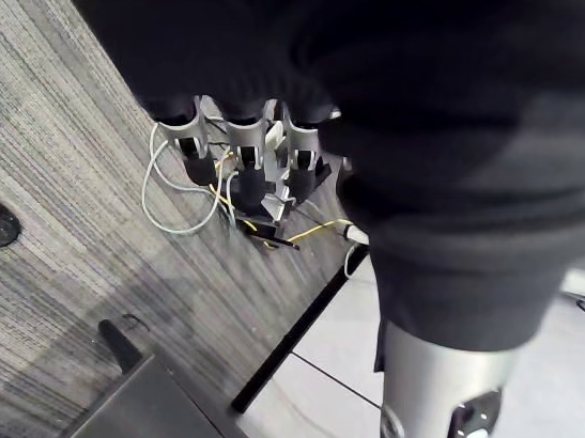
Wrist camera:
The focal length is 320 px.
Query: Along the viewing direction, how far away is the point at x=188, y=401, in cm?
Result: roughly 33.2 cm
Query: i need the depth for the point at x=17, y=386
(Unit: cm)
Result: roughly 51.5 cm
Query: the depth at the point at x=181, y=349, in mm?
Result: roughly 705 mm
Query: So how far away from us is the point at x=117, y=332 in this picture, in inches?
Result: roughly 22.7 in
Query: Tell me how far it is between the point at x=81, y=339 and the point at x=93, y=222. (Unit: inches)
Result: roughly 8.5 in
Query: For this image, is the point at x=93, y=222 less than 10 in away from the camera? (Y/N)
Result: N
